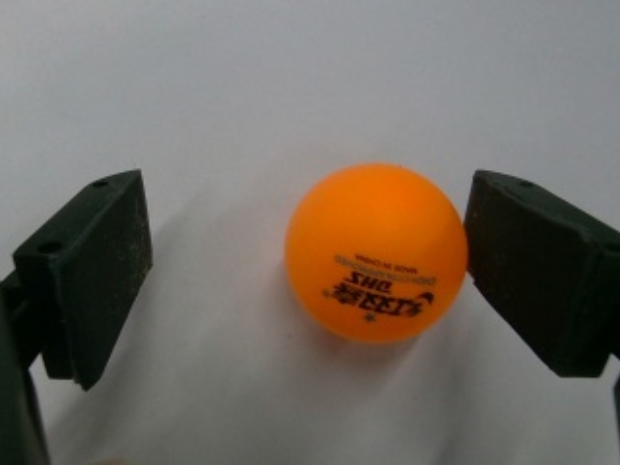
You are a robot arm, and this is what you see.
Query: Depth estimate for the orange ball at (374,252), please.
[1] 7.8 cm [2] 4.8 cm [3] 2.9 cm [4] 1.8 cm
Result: 1
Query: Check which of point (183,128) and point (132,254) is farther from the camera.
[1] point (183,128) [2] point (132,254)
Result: 1
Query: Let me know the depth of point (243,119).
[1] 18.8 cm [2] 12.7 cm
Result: 2
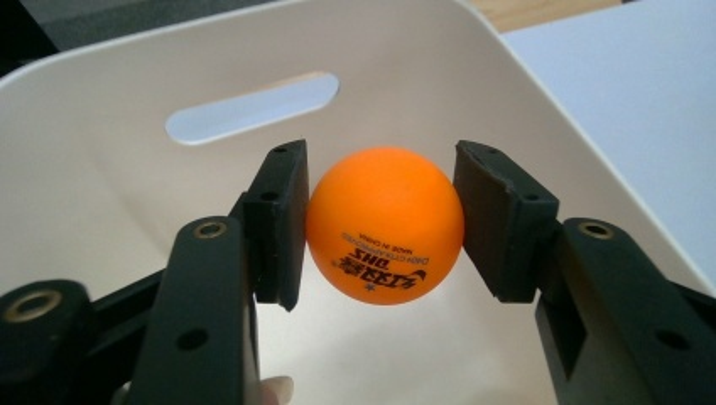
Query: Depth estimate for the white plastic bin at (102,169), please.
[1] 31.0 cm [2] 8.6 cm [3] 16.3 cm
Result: 3
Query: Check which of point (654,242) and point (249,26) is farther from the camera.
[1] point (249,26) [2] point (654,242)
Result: 1
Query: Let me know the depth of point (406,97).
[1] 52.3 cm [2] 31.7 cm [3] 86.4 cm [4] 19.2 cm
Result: 4
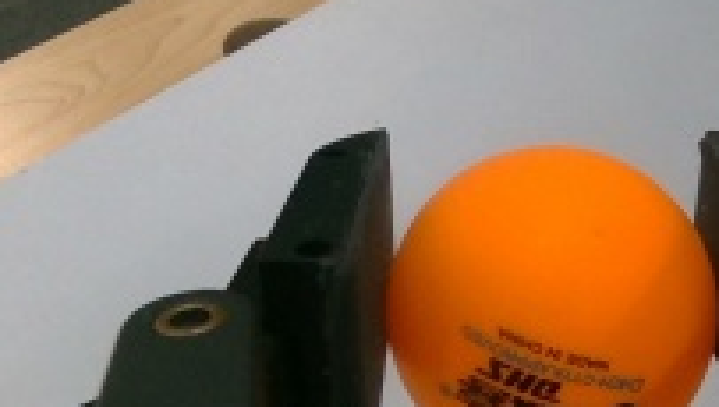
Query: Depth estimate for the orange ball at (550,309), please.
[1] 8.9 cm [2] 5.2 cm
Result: 1
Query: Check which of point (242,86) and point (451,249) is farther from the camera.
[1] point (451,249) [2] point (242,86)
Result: 2
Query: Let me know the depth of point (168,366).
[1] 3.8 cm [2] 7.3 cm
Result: 2
